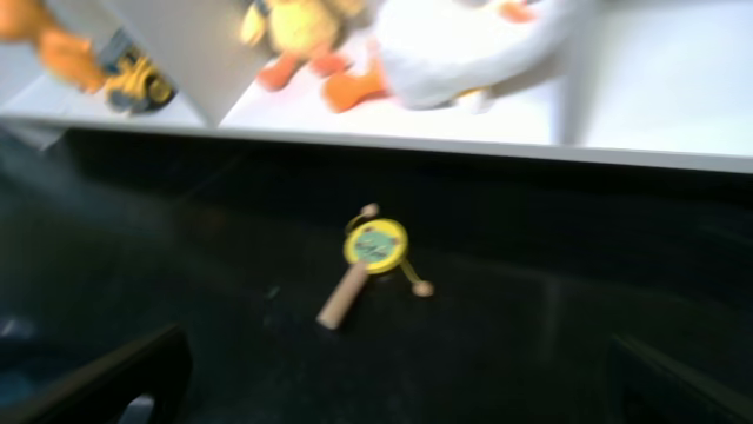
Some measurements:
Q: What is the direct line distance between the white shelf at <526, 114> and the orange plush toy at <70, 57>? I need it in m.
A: 0.569 metres
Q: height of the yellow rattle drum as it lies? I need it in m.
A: 0.018 metres
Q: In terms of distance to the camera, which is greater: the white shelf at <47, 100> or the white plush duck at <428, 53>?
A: the white shelf
